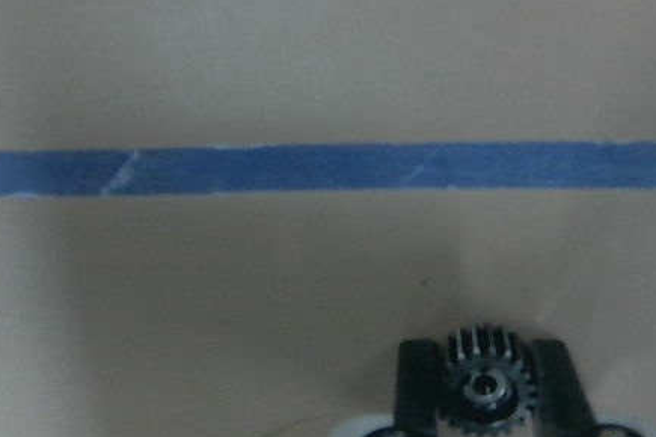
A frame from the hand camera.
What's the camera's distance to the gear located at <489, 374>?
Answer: 14.4 cm.
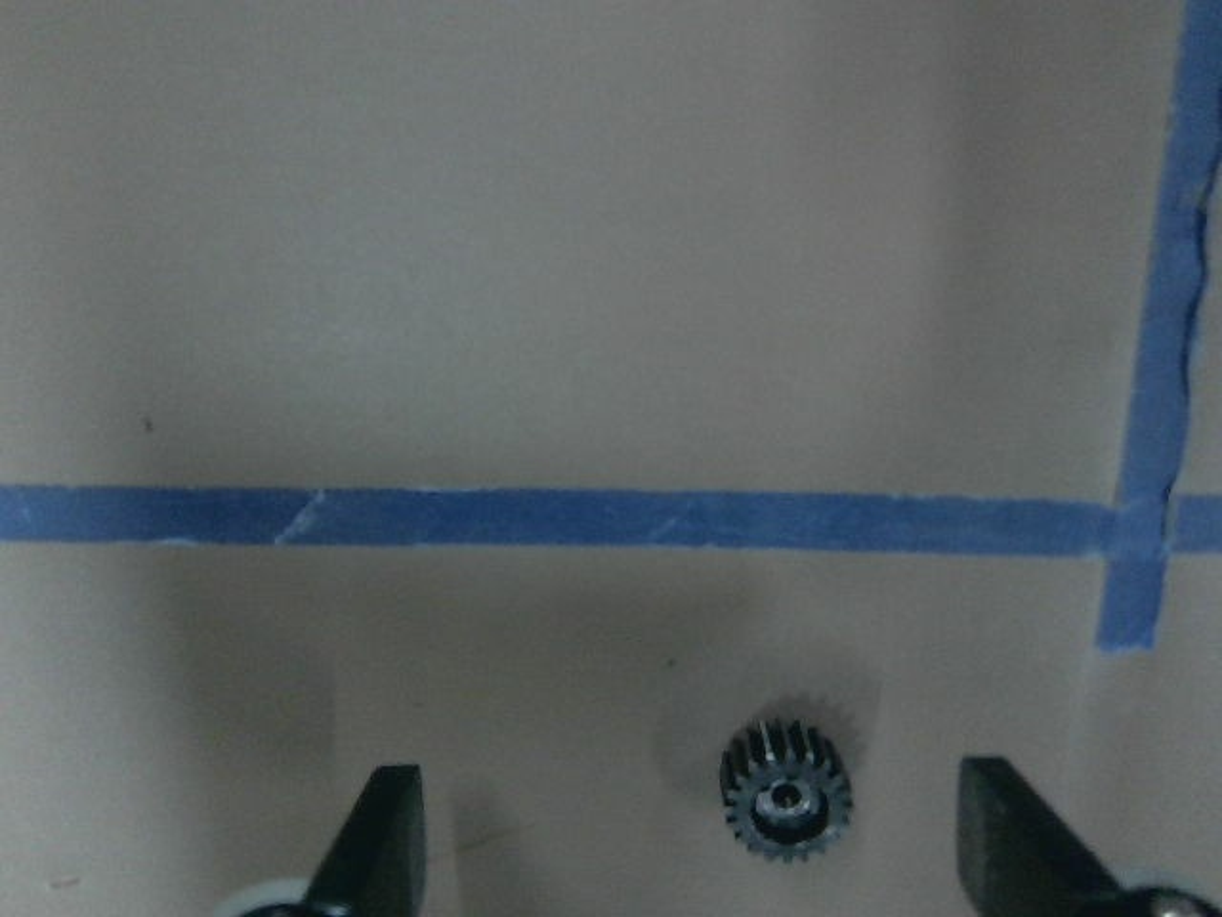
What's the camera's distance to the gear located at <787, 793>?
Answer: 15.4 cm.
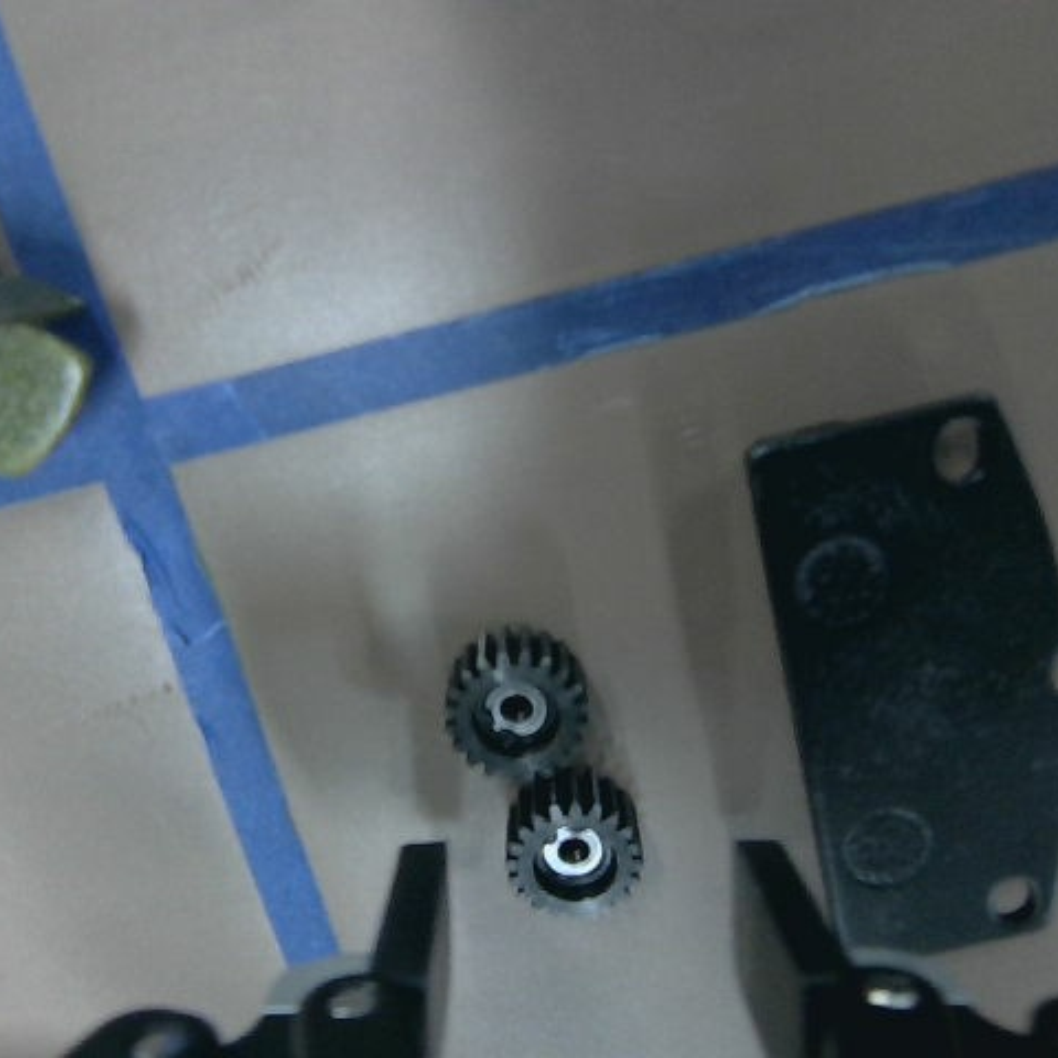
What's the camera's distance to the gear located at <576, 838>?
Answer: 16.2 cm.
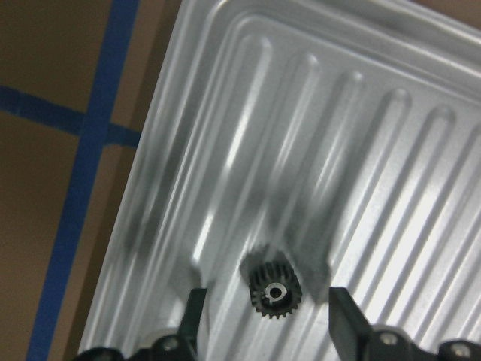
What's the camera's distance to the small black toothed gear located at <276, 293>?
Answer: 15.0 cm.
